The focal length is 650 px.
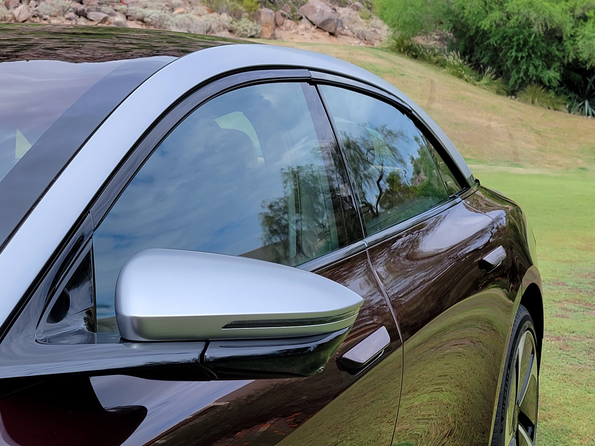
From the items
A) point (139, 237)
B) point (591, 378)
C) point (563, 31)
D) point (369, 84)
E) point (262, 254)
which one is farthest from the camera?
point (563, 31)

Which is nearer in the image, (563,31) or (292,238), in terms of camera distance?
(292,238)

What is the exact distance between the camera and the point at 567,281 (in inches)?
269

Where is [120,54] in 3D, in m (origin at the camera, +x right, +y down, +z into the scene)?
(-0.38, -0.36, 1.36)

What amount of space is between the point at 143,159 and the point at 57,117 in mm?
166

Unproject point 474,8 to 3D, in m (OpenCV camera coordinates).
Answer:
(7.46, -9.08, 27.82)

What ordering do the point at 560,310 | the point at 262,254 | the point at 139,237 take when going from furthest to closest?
the point at 560,310 > the point at 262,254 > the point at 139,237

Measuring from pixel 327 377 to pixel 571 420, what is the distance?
2697 millimetres

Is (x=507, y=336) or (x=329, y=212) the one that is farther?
(x=507, y=336)

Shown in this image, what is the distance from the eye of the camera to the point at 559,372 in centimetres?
421

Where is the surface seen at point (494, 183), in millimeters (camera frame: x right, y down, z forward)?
(4151, -836, 13936)

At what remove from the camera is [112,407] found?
2.90 feet

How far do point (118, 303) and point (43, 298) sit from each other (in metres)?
0.14

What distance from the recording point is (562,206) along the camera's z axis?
38.7ft

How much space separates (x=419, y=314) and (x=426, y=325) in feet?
0.16

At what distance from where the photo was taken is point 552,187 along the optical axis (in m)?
14.4

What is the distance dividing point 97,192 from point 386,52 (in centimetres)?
2743

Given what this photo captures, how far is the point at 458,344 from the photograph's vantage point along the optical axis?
6.29ft

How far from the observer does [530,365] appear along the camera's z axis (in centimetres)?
287

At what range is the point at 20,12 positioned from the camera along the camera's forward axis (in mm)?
22367

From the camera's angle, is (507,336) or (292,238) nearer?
(292,238)

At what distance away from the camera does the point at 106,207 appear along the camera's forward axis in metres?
1.02

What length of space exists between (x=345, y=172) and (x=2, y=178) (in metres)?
0.95
